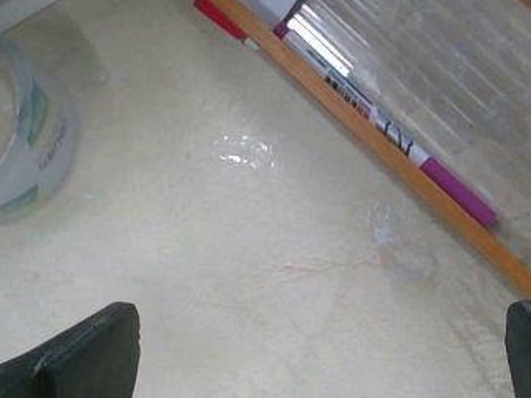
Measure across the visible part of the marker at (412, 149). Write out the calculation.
True size ~ 14.1 cm
Endpoints: (279, 29), (492, 222)
Size in the image = sqrt((492 - 279)**2 + (222 - 29)**2) = 287 px
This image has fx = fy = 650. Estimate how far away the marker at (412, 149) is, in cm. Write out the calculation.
Distance from the camera = focal length * true size / size in the image = 650 * 14.1 / 287 = 31.9 cm
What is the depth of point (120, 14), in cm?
34.4
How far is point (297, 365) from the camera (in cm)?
32.1
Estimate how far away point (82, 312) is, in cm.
33.3
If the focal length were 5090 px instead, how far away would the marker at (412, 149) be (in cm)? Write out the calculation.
Distance from the camera = focal length * true size / size in the image = 5090 * 14.1 / 287 = 250.1 cm
